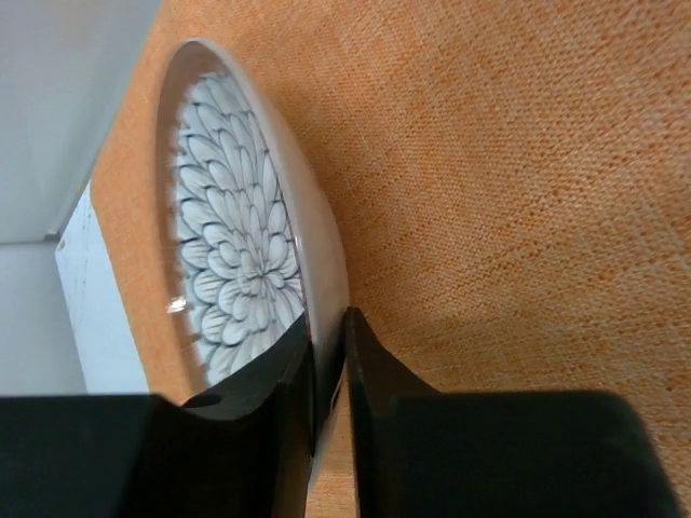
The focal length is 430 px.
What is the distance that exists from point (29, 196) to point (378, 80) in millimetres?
530

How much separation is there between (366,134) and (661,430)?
0.14 meters

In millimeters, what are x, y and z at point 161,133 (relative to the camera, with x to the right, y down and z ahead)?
(-108, -75, 246)

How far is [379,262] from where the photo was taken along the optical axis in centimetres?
17.5

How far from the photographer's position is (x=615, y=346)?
0.12m

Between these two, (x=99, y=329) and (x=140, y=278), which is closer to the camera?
(x=140, y=278)

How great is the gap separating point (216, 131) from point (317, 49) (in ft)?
0.23

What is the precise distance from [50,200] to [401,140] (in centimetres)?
55.1

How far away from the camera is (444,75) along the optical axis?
0.15 metres

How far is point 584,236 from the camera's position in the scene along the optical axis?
0.393ft

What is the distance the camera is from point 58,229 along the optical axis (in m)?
0.63

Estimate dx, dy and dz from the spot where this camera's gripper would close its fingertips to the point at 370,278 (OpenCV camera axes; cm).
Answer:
(1.5, -1.2, 3.0)

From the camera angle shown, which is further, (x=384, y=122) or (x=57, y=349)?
(x=57, y=349)

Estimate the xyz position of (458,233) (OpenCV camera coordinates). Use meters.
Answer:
(0.038, -0.010, 0.148)

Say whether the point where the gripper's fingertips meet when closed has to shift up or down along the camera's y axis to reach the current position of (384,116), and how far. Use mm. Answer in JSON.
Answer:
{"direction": "up", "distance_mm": 77}

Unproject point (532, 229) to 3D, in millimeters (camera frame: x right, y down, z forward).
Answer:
(57, -10, 130)

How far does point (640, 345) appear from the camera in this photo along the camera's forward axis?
11.2 centimetres

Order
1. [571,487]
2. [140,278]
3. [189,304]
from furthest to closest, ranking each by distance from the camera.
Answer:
1. [140,278]
2. [189,304]
3. [571,487]

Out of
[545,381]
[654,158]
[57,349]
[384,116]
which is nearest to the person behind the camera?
[654,158]

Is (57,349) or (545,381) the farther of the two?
(57,349)

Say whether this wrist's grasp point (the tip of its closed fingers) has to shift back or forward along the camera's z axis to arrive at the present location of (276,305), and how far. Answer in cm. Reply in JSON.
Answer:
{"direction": "forward", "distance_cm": 6.9}

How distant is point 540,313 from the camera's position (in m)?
0.13

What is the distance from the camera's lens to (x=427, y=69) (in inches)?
5.95

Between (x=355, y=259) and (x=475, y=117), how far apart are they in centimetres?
7.5

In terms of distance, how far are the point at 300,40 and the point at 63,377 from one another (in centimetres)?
66.2

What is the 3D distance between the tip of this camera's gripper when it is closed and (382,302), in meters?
0.03

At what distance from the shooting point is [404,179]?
16.3 centimetres
